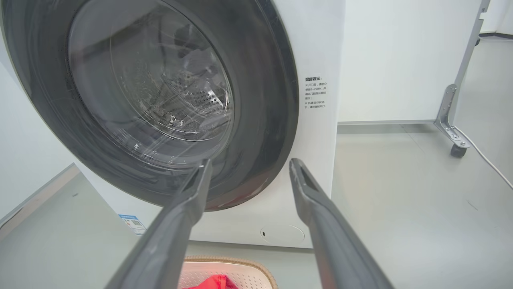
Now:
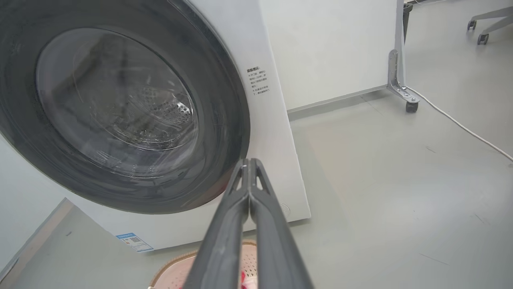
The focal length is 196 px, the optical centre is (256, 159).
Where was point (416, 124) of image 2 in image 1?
[460, 171]
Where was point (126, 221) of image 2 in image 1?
[131, 204]
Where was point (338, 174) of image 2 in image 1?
[362, 205]
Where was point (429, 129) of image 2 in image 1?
[473, 180]
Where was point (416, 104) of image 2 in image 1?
[464, 149]
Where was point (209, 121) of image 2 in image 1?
[246, 125]
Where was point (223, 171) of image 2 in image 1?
[247, 182]
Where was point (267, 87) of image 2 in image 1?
[322, 103]
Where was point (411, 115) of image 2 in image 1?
[455, 159]
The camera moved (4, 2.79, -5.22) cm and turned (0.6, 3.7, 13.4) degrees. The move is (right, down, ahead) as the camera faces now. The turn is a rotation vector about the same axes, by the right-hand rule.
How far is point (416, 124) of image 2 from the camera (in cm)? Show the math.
Match in image 1: (460, 171)
Lens distortion: too large to triangulate
Depth ≈ 81.4 cm
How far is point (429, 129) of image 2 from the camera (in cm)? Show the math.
Match in image 1: (473, 180)
Lens distortion: too large to triangulate
Depth ≈ 76.9 cm
